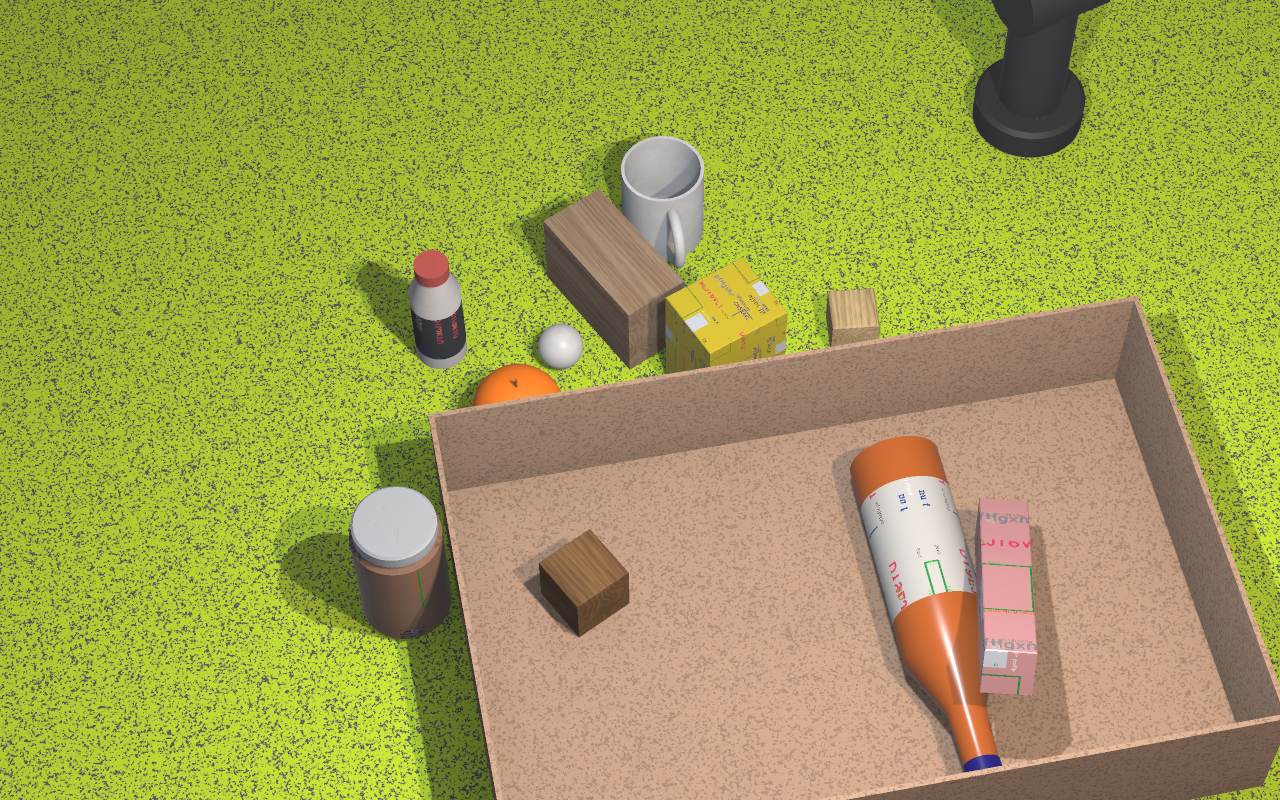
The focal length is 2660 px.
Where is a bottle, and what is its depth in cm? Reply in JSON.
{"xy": [437, 312], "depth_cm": 226.4}
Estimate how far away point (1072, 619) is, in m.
2.19
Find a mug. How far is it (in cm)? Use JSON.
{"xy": [665, 195], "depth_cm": 243.2}
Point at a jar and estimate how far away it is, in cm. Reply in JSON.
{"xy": [400, 562], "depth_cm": 208.4}
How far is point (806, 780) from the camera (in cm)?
211.1
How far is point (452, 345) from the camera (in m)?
2.31
